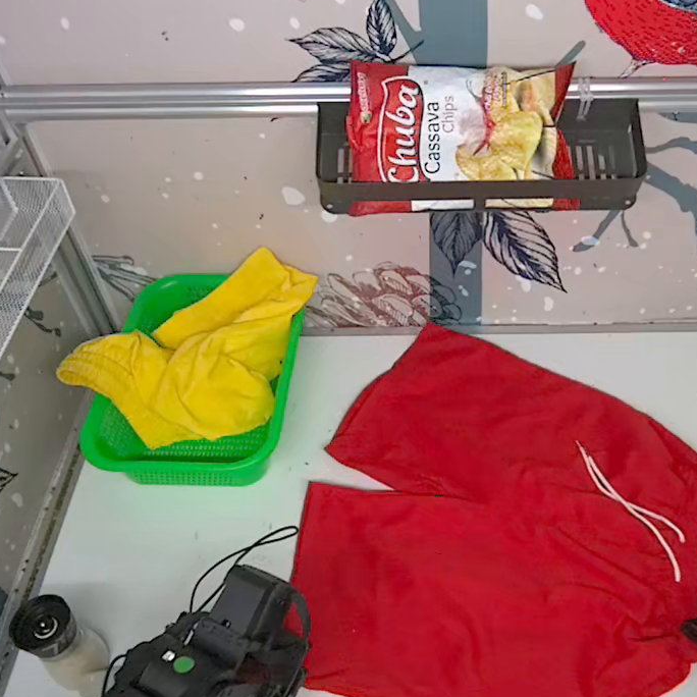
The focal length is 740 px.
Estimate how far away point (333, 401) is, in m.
1.137
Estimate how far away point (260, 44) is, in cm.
92.3
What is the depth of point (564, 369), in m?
1.185
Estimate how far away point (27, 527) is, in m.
1.035
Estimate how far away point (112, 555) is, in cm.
98.6
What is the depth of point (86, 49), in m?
0.912
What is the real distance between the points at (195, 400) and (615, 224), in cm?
68.1
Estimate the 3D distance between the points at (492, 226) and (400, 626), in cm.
60.5
